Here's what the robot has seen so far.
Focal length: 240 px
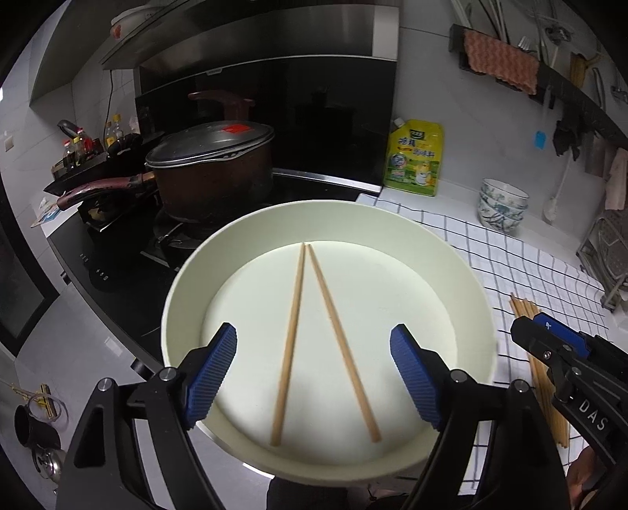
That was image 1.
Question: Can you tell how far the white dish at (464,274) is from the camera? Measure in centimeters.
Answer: ~21.7 cm.

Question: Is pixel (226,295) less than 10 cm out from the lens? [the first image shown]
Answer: No.

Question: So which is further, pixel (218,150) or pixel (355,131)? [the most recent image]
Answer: Pixel (355,131).

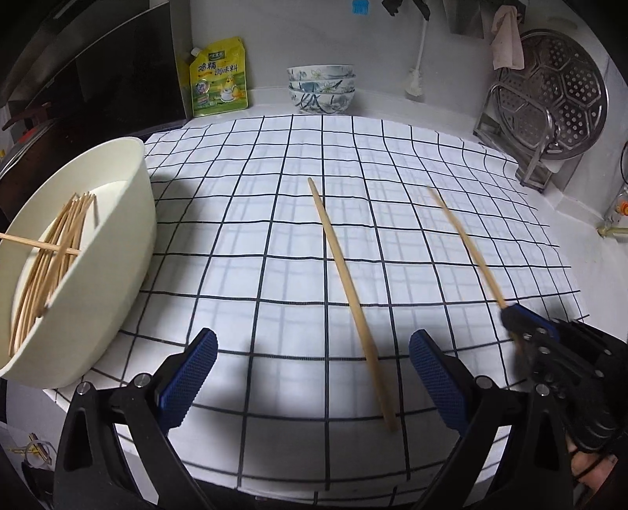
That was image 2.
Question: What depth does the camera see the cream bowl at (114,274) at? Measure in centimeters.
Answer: ~11.6 cm.

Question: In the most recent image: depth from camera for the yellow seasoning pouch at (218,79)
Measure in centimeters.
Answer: ~36.1 cm.

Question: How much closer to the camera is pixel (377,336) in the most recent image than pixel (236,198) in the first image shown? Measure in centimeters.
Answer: 13.8 cm.

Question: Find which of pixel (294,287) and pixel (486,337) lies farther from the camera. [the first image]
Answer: Pixel (294,287).

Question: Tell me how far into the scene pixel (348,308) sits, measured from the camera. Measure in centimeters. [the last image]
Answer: ~16.3 cm.

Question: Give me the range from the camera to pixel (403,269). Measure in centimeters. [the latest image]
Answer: ~18.5 cm.

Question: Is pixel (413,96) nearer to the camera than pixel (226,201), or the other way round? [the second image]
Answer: Pixel (226,201).

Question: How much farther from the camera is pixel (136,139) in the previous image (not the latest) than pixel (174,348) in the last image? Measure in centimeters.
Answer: 18.8 cm.

